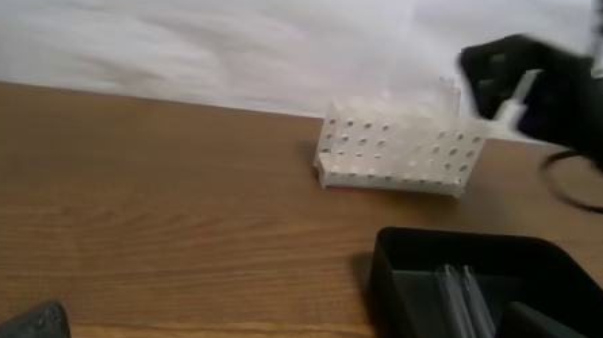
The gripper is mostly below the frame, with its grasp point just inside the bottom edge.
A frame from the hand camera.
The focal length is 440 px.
Approach-axis distance from fingertips to the white perforated plastic rack near 394,146, please.
1. 189 millimeters
2. 92 millimeters
3. 807 millimeters
4. 391 millimeters
Answer: 4.
Along the line the hand is pointing, how far ahead of the fingertips does the black rectangular plastic tray near 529,273 lie?
1. 263 millimeters
2. 60 millimeters
3. 125 millimeters
4. 552 millimeters
Answer: 1.
Must the jaws be moved left so they line up with the white perforated plastic rack near 394,146?
1. Yes
2. No
Answer: 2.
left or right of the jaws: the black rectangular plastic tray near 529,273
1. right
2. left
Answer: 1.
